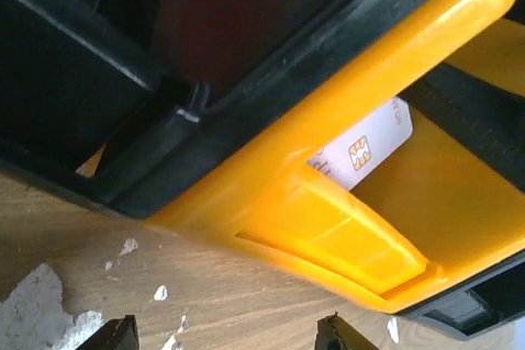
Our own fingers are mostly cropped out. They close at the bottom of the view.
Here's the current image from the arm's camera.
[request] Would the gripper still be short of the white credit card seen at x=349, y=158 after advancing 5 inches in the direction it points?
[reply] No.
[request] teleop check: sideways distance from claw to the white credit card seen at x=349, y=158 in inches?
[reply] Right by 1.8 inches.
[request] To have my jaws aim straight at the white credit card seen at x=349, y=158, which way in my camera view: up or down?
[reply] Up.
